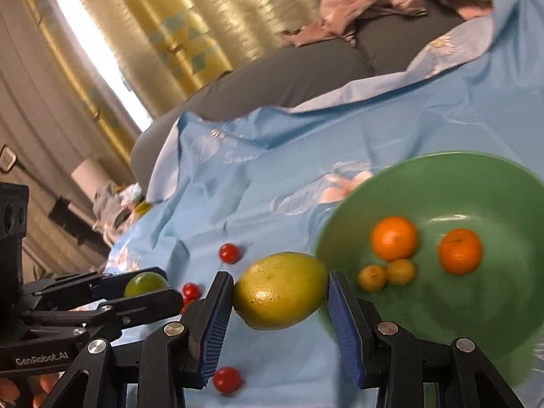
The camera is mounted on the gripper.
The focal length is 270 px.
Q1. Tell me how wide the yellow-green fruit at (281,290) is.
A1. 1.5 inches wide.

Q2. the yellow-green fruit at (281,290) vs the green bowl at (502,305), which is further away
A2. My answer is the green bowl.

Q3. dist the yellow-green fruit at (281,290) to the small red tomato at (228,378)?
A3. They're about 7.1 inches apart.

